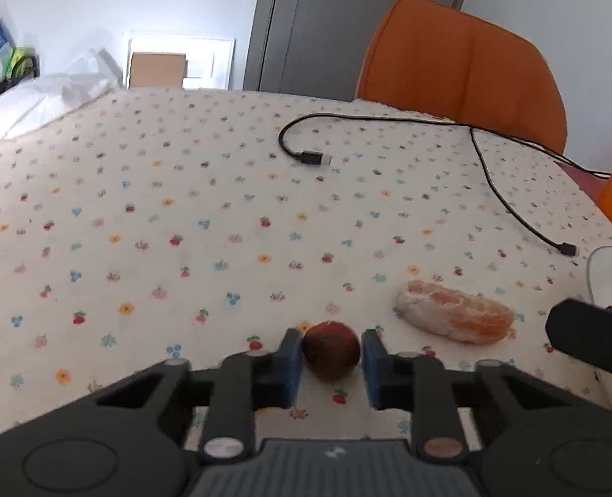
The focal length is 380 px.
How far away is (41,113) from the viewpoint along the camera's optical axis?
0.27 metres

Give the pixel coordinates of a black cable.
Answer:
(491, 183)

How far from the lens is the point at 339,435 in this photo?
0.467ft

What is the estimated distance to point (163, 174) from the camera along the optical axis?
10.02 inches

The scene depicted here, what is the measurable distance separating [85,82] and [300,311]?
333 mm

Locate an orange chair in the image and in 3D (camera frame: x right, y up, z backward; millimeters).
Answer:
(459, 74), at (292, 340, -626)

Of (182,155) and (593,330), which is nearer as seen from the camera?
(593,330)

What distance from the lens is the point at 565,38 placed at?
2.720ft

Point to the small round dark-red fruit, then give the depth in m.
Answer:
(331, 357), 0.142 m

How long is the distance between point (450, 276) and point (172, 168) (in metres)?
0.21

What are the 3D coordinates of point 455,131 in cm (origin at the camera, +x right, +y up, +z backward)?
(19.0, 15.2, -43.9)

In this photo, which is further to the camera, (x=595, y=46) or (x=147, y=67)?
(x=147, y=67)

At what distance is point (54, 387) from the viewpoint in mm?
129

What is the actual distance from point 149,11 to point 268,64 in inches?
23.00

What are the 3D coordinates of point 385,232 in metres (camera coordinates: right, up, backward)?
(0.054, 0.011, -0.251)

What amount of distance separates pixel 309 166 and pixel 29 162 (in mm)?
238

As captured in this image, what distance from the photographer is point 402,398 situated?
9.8cm

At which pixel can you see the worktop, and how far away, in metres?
[137,225], 0.212 metres

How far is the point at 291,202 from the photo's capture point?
0.836 ft

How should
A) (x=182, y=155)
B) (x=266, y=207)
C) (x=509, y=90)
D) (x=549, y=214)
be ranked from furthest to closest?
1. (x=509, y=90)
2. (x=549, y=214)
3. (x=182, y=155)
4. (x=266, y=207)

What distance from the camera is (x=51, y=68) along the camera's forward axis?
127.2cm
